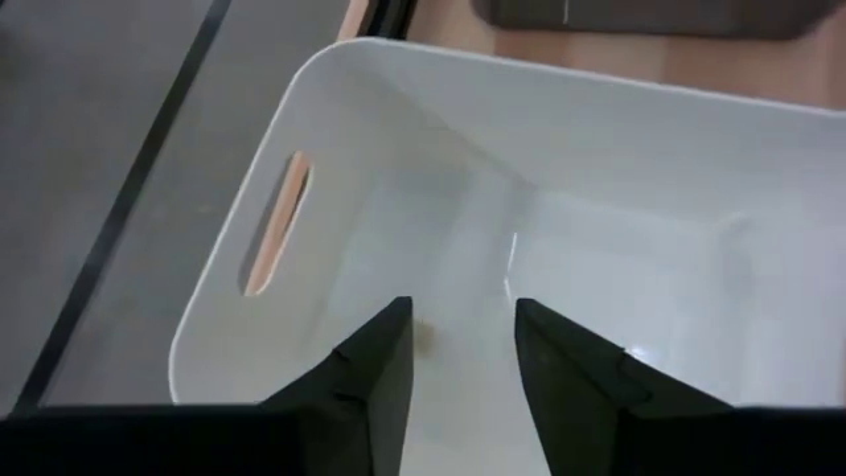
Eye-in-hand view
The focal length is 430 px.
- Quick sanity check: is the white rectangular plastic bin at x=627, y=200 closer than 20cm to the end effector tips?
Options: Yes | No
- Yes
